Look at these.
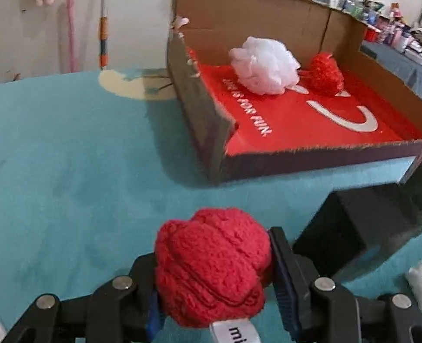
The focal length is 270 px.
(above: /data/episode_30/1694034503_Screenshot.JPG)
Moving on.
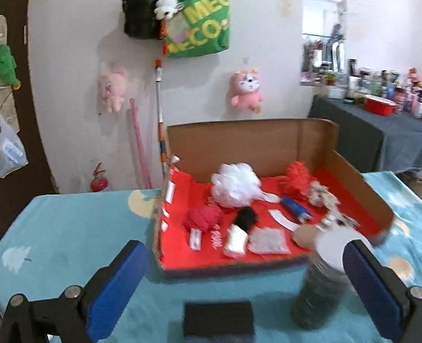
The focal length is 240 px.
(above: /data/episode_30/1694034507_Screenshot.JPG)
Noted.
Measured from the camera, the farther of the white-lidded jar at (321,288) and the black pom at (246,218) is the black pom.
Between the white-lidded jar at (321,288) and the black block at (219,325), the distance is 10.2cm.
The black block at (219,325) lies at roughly 18.8cm from the camera.
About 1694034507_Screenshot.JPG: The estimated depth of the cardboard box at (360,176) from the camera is 37.6cm.
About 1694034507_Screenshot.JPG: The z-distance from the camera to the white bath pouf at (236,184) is 41.7cm.
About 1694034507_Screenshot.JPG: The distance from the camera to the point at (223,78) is 127.3cm.
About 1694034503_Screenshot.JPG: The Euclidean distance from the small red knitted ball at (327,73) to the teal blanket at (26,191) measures 43.9cm.
